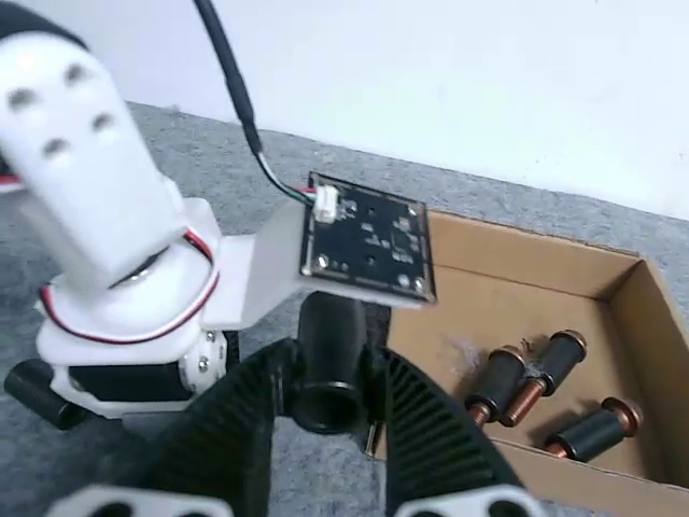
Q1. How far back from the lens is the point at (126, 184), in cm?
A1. Roughly 10.9 centimeters

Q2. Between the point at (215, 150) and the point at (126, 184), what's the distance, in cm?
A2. Roughly 33.7 centimeters

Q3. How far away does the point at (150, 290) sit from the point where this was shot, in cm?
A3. Roughly 13.3 centimeters

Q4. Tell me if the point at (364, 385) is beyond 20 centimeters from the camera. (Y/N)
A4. N

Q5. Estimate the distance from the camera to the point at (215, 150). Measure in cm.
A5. Roughly 42.8 centimeters

